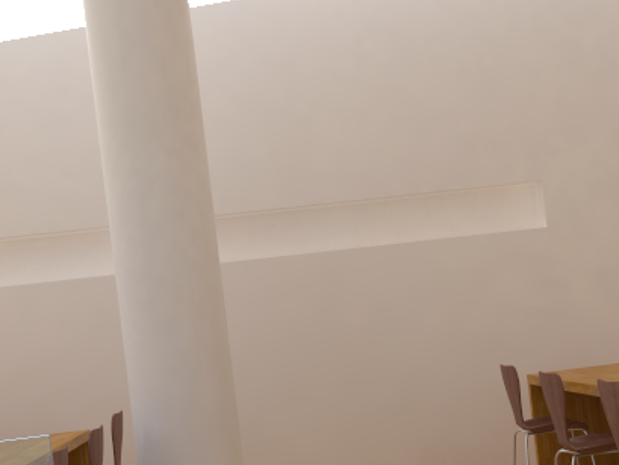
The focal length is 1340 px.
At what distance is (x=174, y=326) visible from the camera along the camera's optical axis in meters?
5.38

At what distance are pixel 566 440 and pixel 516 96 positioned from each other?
275cm

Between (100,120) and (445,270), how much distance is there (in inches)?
97.9

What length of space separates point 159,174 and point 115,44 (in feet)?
1.79

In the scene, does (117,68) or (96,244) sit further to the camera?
(96,244)

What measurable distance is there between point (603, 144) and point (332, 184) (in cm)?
153

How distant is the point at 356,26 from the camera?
7432 millimetres

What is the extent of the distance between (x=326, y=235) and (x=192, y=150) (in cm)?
215

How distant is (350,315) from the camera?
288 inches

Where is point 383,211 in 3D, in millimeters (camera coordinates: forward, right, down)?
(7581, 420, -118)

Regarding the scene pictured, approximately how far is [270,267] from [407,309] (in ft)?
2.57

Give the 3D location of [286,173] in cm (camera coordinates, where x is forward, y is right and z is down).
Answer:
(736, -12, -32)

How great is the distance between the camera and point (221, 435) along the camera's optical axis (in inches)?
213

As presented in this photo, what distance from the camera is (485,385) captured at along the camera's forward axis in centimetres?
731

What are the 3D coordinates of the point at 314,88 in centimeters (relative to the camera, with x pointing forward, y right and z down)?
(740, 3, -78)

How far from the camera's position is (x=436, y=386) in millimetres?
7297

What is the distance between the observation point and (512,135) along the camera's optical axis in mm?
7417

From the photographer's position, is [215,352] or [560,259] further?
[560,259]

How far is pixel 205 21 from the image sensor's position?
740 centimetres

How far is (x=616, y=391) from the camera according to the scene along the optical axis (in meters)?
4.21
